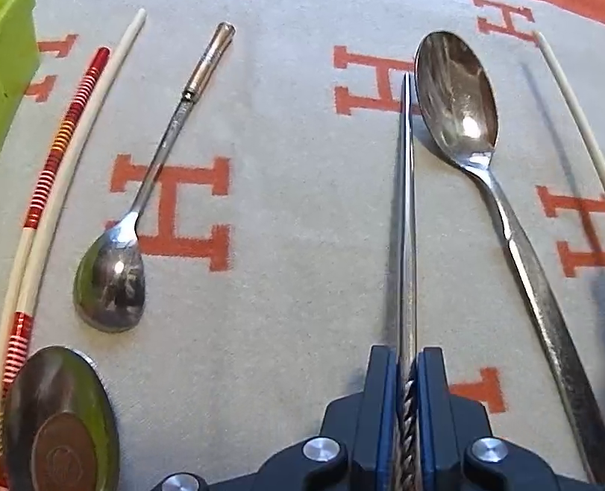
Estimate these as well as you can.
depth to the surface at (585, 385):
14 cm
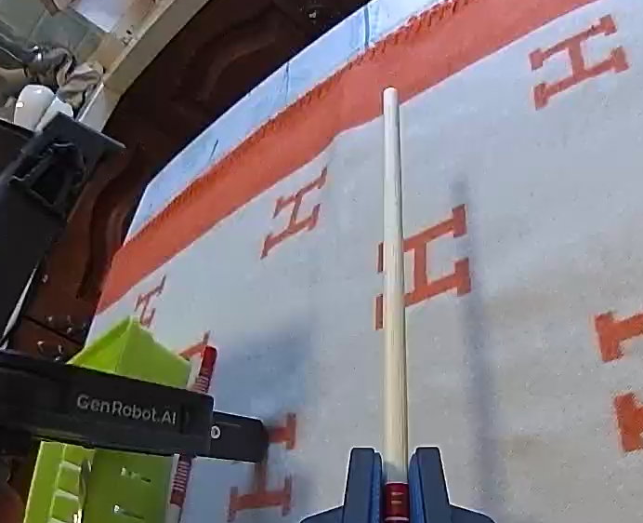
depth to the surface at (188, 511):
26 cm
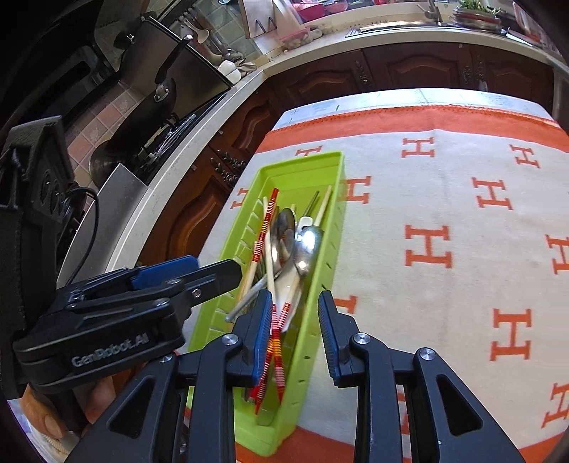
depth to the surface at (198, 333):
19 cm
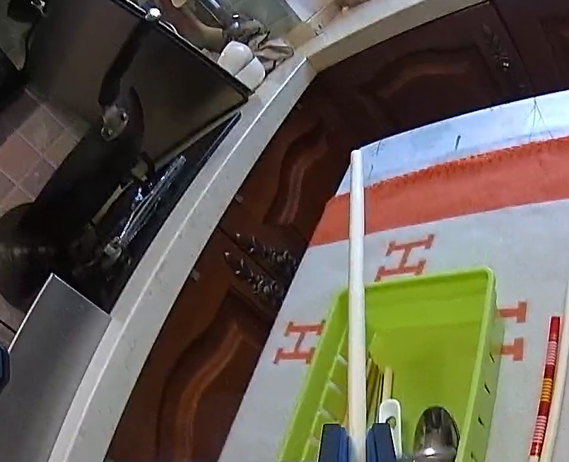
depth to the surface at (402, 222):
40 cm
